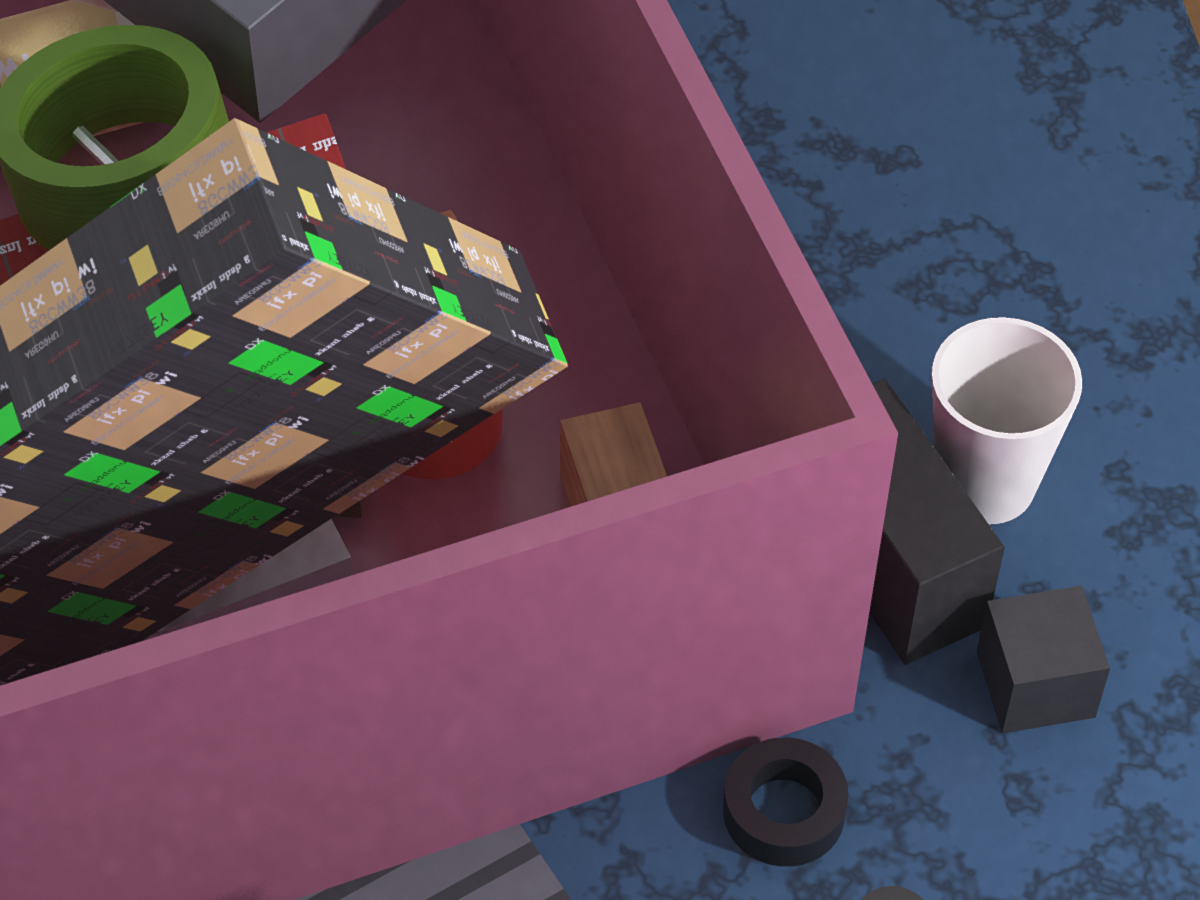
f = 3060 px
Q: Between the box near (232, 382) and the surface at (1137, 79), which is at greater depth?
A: The surface at (1137, 79)
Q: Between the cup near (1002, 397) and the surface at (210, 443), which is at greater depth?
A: The cup near (1002, 397)
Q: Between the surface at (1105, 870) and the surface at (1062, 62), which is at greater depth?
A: The surface at (1062, 62)
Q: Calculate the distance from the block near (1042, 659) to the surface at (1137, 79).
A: Approx. 1.3 ft
